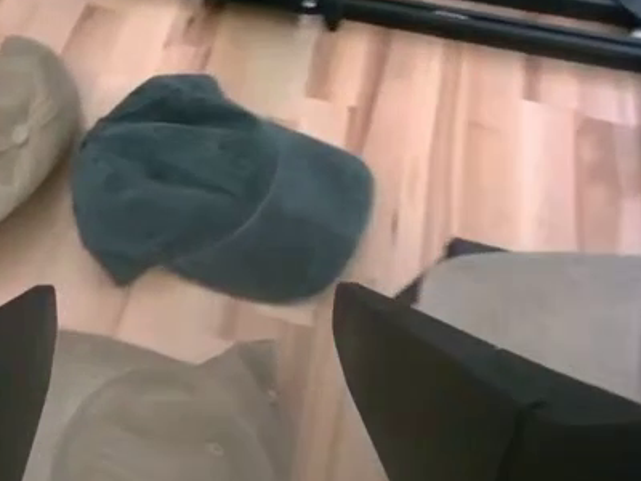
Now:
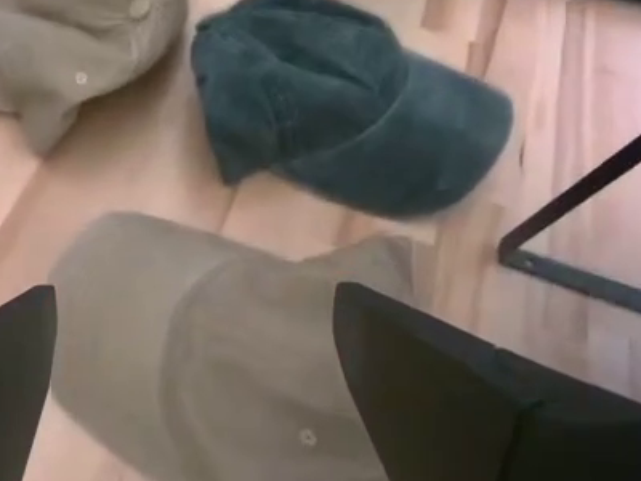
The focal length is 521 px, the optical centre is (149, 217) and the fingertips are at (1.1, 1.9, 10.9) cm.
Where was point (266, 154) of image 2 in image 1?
[150, 258]
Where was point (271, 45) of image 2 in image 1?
[140, 164]
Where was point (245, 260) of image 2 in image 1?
[138, 362]
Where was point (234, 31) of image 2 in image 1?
[104, 154]
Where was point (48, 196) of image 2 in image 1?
out of view
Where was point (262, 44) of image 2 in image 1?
[132, 161]
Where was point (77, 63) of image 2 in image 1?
out of view
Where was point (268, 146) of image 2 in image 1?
[150, 253]
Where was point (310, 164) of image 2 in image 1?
[191, 262]
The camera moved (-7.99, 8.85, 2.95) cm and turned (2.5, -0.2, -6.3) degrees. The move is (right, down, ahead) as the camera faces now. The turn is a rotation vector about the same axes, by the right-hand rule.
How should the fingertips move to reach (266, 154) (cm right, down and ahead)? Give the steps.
Same point in image 1: (150, 258)
Lens distortion: small
Corrected for the turn = (150, 258) rotated by (-2.5, 0.2, 6.3) degrees = (146, 281)
Disparity in y = 281 - 154 = 127 px
Pixels from centre = 281 - 217 = 64 px
Depth = (focal length * move down - pixels from centre * move ahead) / disparity = (521 * 8.85 - 64 * 2.95) / 127 = (4610.85 - 188.8) / 127 = 4422.05 / 127 = 34.8 cm
Right of the camera = (x - centre x) * depth / focal length = (266 - 149) * 34.8 / 521 = 7.8 cm
Down from the camera = (y - centre y) * depth / focal length = (154 - 217) * 34.8 / 521 = -4.2 cm
Offset = (right, down, depth) - fingertips = (7.8, -4.2, 34.8) - (1.1, 1.9, 10.9) = (6.7, -6.1, 23.9) cm
Would the fingertips close on that exact spot? no
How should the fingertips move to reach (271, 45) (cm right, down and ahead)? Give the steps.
Same point in image 1: (140, 164)
Lens distortion: small
Corrected for the turn = (140, 164) rotated by (-2.5, 0.2, 6.3) degrees = (146, 186)
Disparity in y = 186 - 45 = 141 px
Pixels from centre = 186 - 217 = -31 px
Depth = (focal length * move down - pixels from centre * move ahead) / disparity = (521 * 8.85 - (-31) * 2.95) / 141 = (4610.85 - (-91.45)) / 141 = 4702.3 / 141 = 33.3 cm
Right of the camera = (x - centre x) * depth / focal length = (271 - 149) * 33.3 / 521 = 7.8 cm
Down from the camera = (y - centre y) * depth / focal length = (45 - 217) * 33.3 / 521 = -11.0 cm
Offset = (right, down, depth) - fingertips = (7.8, -11.0, 33.3) - (1.1, 1.9, 10.9) = (6.7, -12.9, 22.4) cm
Would the fingertips close on that exact spot? no
